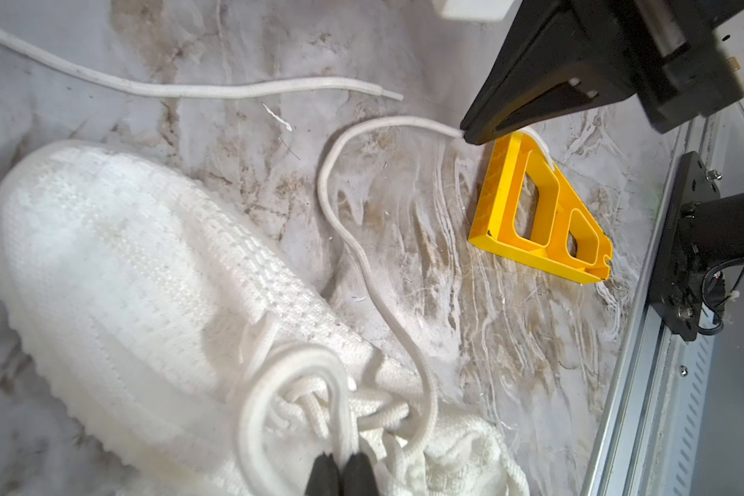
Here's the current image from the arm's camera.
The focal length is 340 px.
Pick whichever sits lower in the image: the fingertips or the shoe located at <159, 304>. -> the fingertips
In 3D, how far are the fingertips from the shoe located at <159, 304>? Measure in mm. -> 75 millimeters
